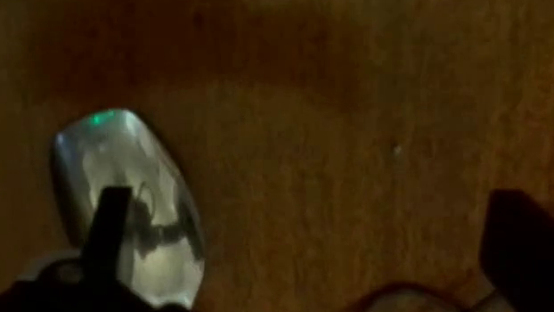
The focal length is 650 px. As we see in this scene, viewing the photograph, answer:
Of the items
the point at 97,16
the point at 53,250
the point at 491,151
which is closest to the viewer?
the point at 97,16

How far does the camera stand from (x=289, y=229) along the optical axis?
0.715 feet

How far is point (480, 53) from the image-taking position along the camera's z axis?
209mm

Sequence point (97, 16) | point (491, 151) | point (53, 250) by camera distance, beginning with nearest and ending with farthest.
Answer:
point (97, 16), point (53, 250), point (491, 151)

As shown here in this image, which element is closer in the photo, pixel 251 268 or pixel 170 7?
pixel 170 7

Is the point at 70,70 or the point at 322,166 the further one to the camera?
the point at 322,166

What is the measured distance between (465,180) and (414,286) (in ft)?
0.138

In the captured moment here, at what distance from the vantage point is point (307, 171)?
0.692ft

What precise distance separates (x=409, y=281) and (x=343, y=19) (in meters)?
0.097

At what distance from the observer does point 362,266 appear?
0.755ft

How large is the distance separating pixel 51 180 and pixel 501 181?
146 millimetres

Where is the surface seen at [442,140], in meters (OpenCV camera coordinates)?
(0.052, -0.005, 0.218)

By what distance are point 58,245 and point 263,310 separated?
0.074m

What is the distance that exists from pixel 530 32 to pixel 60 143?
146 mm

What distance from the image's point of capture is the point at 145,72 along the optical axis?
0.186 m

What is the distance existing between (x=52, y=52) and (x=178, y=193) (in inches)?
2.22

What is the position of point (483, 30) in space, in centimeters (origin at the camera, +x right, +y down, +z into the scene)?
(6.1, -3.8, 20.6)

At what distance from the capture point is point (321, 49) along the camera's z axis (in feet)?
0.643

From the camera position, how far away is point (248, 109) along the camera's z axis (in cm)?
19.8

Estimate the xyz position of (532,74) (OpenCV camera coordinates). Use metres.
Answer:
(0.078, -0.025, 0.216)

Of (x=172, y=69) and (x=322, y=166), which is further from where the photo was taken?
(x=322, y=166)

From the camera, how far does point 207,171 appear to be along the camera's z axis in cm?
20.3

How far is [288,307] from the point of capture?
230mm
